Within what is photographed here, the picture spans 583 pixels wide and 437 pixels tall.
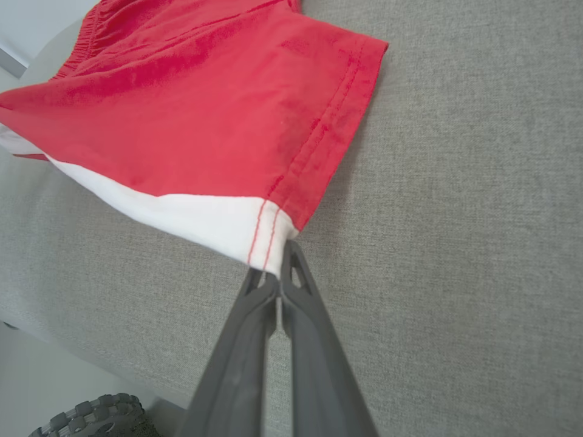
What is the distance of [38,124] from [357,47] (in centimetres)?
20.8

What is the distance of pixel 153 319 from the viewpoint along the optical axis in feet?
0.633

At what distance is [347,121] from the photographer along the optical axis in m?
0.157

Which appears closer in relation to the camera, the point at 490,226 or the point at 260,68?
the point at 490,226

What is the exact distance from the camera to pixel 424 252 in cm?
13.5

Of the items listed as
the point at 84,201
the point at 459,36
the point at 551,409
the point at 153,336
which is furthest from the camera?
the point at 84,201

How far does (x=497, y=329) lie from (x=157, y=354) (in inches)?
7.52

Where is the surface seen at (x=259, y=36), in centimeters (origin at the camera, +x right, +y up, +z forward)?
(-2.1, 11.9, 19.3)

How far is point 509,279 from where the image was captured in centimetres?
12.1

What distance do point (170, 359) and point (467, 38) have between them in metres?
0.254

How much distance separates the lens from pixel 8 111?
0.201 meters

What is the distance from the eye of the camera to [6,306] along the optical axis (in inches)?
10.62

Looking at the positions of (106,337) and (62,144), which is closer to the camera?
(62,144)

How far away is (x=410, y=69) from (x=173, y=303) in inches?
7.66

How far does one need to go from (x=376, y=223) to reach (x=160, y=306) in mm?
143

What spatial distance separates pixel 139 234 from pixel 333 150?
0.147 m

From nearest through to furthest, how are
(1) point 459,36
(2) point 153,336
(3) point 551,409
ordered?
(3) point 551,409, (1) point 459,36, (2) point 153,336

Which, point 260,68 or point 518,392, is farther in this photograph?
point 260,68

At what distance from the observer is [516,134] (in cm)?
13.3

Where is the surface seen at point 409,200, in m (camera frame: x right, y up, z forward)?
(0.056, 0.008, 0.143)

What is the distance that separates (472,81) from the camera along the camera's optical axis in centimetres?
14.7

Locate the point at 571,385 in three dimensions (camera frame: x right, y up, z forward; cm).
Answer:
(10.5, -6.3, 10.7)

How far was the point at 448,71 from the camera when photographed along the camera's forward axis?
0.504 ft
